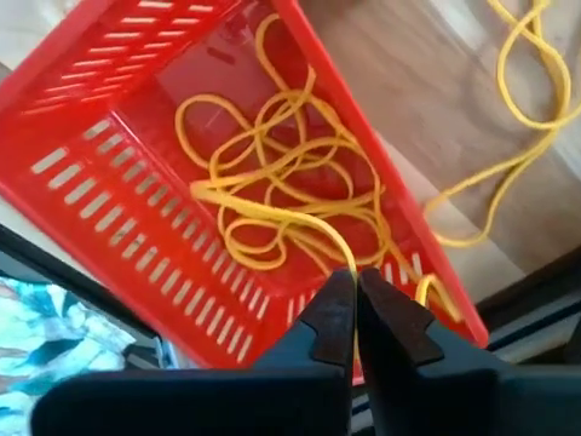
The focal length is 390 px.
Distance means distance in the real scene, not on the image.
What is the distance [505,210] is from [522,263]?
3.3cm

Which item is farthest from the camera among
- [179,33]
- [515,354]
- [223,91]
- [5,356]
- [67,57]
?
[5,356]

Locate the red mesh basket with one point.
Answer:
(73, 182)

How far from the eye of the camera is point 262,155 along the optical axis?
16.3 centimetres

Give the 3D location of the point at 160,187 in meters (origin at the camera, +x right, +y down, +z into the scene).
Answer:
(-0.057, -0.014, 0.178)

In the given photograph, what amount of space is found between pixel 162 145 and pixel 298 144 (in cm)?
6.0

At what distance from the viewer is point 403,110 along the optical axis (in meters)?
0.148

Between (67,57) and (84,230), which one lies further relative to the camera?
(84,230)

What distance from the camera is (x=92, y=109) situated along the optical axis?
15.7 centimetres

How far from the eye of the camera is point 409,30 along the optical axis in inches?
5.20

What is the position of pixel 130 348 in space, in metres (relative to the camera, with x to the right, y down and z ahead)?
(-0.685, 0.559, 1.735)

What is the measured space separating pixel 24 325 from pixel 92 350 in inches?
10.35

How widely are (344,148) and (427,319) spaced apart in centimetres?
9.8

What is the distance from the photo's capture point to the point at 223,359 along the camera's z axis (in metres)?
0.177

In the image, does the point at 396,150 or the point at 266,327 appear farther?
the point at 266,327

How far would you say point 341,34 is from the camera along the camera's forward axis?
5.39 inches

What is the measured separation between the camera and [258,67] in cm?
14.8

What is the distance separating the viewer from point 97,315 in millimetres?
1729
